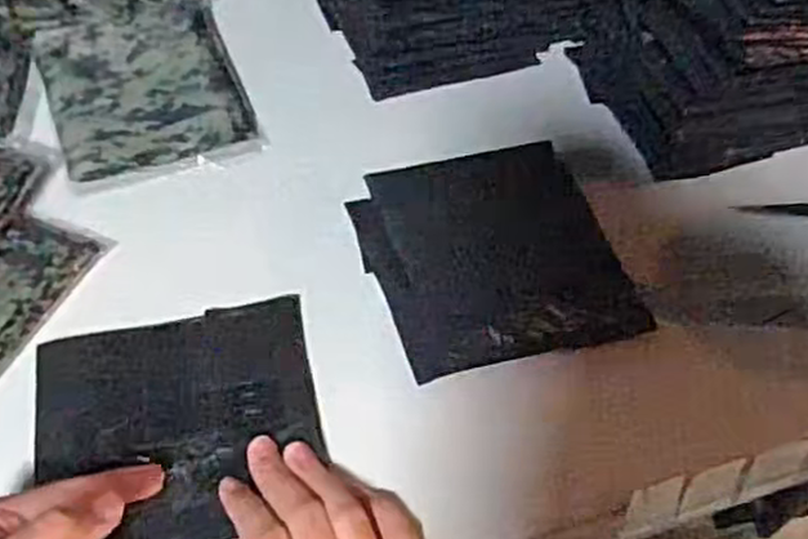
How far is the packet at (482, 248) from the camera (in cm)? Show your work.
Endpoints: (347, 204), (655, 327)
Physical span ~ 19.4 cm
Span in pixels = sqrt((655 - 347)**2 + (327 - 204)**2) = 332 px
Focal length ~ 860 px
Depth = focal length * physical span / span in pixels = 860 * 19.4 / 332 = 50.3 cm
